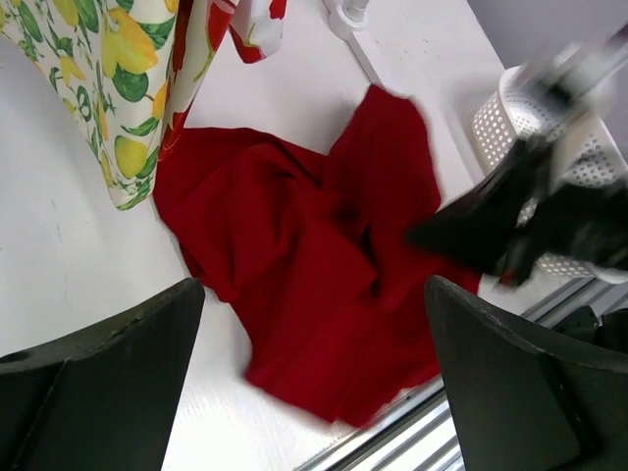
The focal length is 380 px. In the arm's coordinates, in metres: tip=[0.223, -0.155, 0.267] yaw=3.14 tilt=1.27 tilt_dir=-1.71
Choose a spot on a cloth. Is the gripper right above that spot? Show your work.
Cloth: pixel (288, 230)
Going straight down, the gripper lands at: (213, 343)
Offset right in the image ≈ 0.061 m
Offset up in the image ≈ 0.111 m
Image right, in the arm's axes = (cos(yaw), sin(yaw)) = (cos(3.14), sin(3.14)) = (-1.000, 0.002)
Image up, in the arm's axes = (-sin(yaw), cos(yaw)) = (-0.002, -1.000)
Move = offset right × image right + offset up × image up = 0.061 × (-1.000, 0.002) + 0.111 × (-0.002, -1.000) = (-0.061, -0.111) m
Goal = tip + move = (0.223, -0.155) + (-0.061, -0.111) = (0.162, -0.266) m
Length of the move = √((-0.061)² + (-0.111)²) = 0.127 m
Lined up (within 0.02 m)? 0.127 ≥ 0.02, so no
